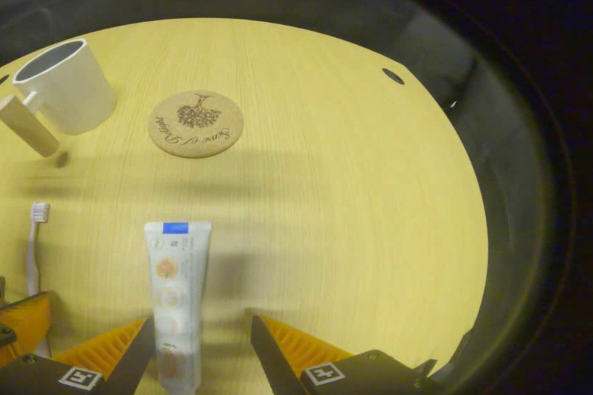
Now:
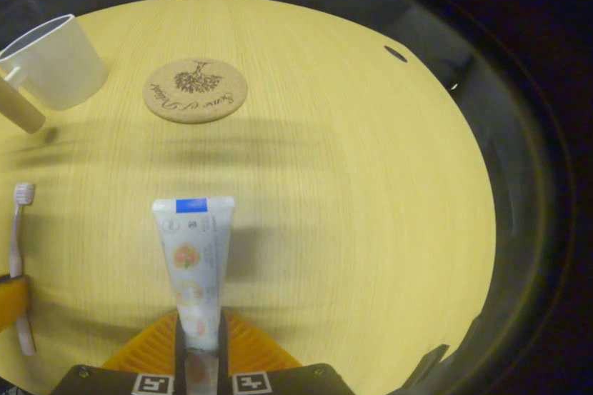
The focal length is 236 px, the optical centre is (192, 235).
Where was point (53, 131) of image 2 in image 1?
[65, 155]
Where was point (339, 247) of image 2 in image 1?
[320, 270]
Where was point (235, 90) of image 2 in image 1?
[232, 125]
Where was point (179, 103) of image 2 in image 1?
[181, 138]
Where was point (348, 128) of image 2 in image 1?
[336, 158]
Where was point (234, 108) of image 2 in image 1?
[230, 143]
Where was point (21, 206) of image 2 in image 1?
[37, 223]
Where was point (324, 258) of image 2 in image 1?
[306, 280]
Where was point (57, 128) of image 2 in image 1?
[69, 153]
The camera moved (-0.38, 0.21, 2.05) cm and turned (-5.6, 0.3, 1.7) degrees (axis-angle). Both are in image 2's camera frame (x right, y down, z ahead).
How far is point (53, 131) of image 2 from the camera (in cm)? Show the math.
Match in image 1: (65, 155)
Lens distortion: too large to triangulate
Estimated depth ≈ 17.0 cm
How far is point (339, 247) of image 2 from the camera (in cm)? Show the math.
Match in image 1: (320, 270)
Lens distortion: too large to triangulate
Estimated depth ≈ 14.0 cm
